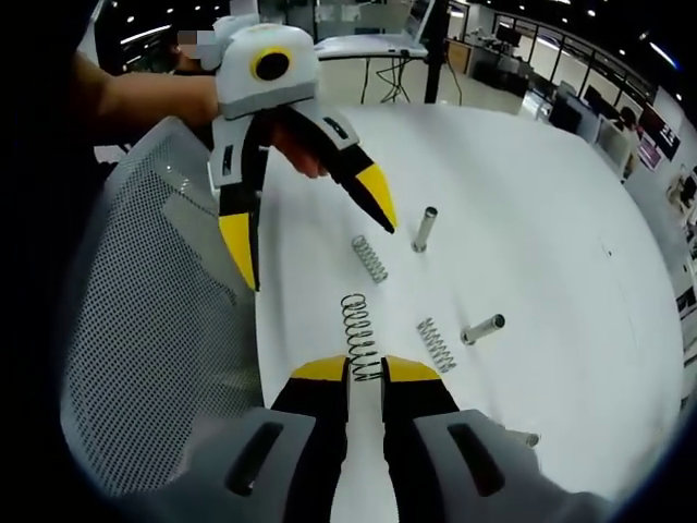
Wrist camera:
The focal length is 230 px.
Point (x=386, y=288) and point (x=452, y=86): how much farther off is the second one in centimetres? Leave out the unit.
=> 242.4
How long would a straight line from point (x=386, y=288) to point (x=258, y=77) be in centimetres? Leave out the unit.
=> 20.6
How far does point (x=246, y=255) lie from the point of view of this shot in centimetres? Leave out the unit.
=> 12.7
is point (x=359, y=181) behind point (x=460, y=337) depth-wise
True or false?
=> false
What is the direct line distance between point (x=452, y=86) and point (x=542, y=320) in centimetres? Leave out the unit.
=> 389.8
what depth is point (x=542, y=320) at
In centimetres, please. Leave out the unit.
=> 19.2
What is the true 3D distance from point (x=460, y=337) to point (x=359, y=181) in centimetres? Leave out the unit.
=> 16.4
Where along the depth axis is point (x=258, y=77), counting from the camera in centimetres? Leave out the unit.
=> 10.1
